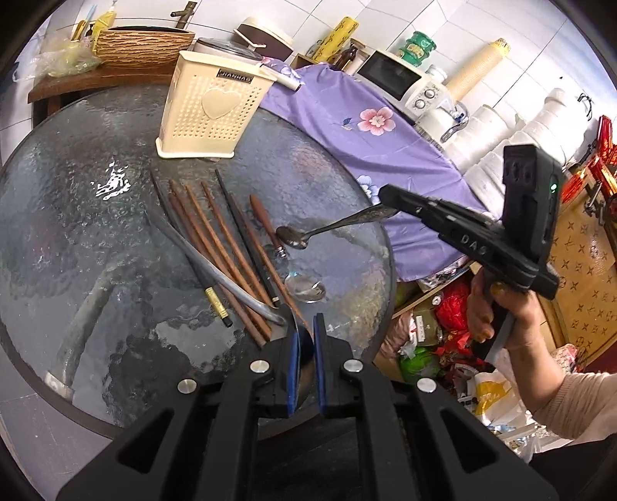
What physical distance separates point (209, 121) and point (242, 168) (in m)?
0.106

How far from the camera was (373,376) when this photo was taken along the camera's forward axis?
2.82 inches

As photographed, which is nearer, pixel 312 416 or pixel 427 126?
pixel 312 416

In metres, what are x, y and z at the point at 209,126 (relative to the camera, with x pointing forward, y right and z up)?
(0.287, -0.145, 0.197)

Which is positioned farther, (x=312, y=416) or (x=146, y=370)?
(x=312, y=416)

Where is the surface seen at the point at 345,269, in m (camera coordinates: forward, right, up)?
(0.355, 0.057, -0.014)

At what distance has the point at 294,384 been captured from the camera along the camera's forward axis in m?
0.074

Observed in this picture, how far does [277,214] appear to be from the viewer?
1.138 feet

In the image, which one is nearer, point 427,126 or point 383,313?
point 383,313

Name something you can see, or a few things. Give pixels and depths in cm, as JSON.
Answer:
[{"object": "wooden-handled spoon", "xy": [266, 222], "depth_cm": 30.7}, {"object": "small metal spoon", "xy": [299, 239], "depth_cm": 30.4}]

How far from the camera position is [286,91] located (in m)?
0.751

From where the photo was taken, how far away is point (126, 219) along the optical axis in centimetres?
20.4

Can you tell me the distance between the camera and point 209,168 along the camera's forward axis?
0.325 m

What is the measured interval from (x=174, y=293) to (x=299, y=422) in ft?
0.554

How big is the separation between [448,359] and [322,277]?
0.958 metres

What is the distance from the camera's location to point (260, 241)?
29.6 centimetres

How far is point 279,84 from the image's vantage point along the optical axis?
0.730 meters

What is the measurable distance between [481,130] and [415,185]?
45.8cm
